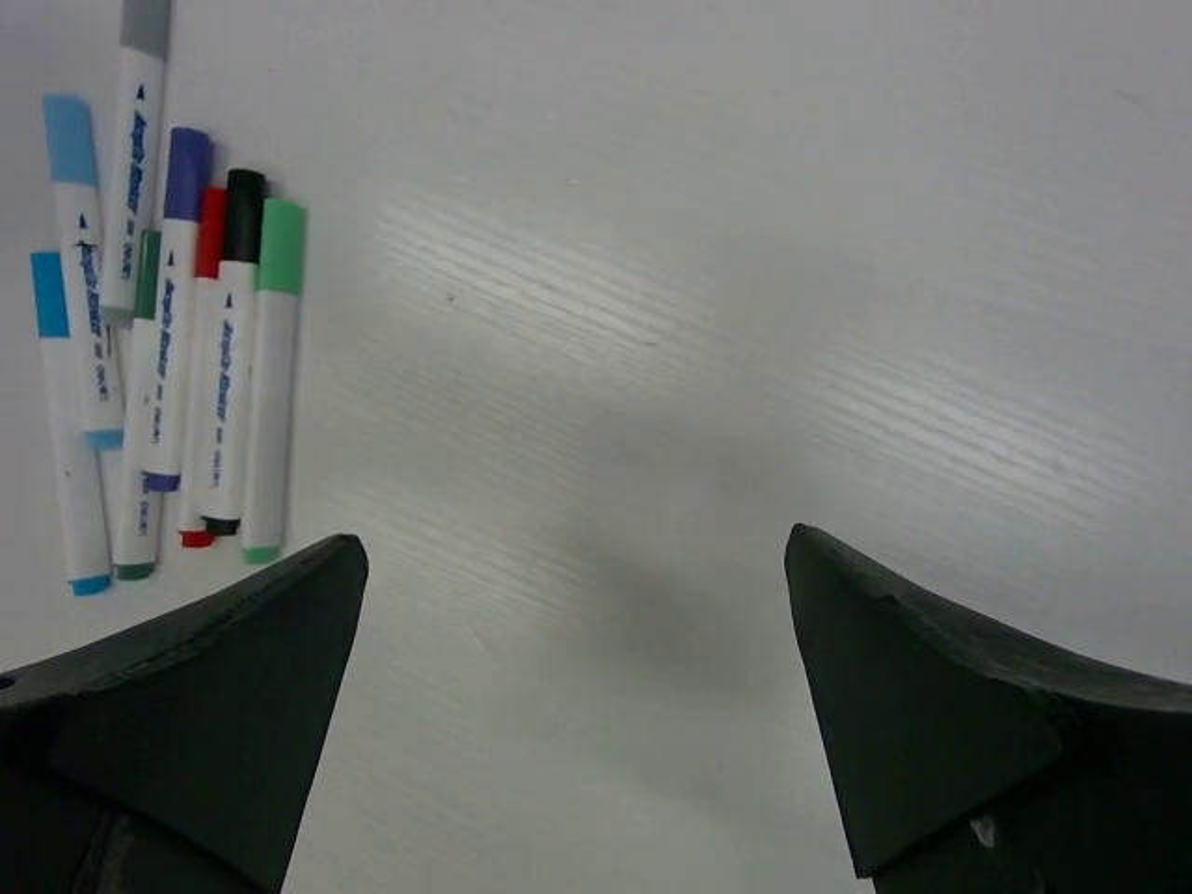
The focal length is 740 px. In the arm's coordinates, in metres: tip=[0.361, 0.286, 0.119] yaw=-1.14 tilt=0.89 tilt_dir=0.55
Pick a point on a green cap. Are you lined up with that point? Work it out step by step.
Green cap: pixel (284, 224)
Going straight down, the gripper lands at: (625, 514)
Offset right in the image ≈ -0.109 m
Offset up in the image ≈ 0.095 m
Image right, in the arm's axes = (cos(yaw), sin(yaw)) = (cos(-1.14), sin(-1.14)) = (0.418, -0.909)
Image up, in the arm's axes = (-sin(yaw), cos(yaw)) = (0.909, 0.418)
Move = offset right × image right + offset up × image up = -0.109 × (0.418, -0.909) + 0.095 × (0.909, 0.418) = (0.041, 0.139) m
Target = tip + move = (0.361, 0.286) + (0.041, 0.139) = (0.402, 0.425) m
Length of the move = √(0.041² + 0.139²) = 0.145 m
Lined up (within 0.02 m)? 0.145 ≥ 0.02, so no
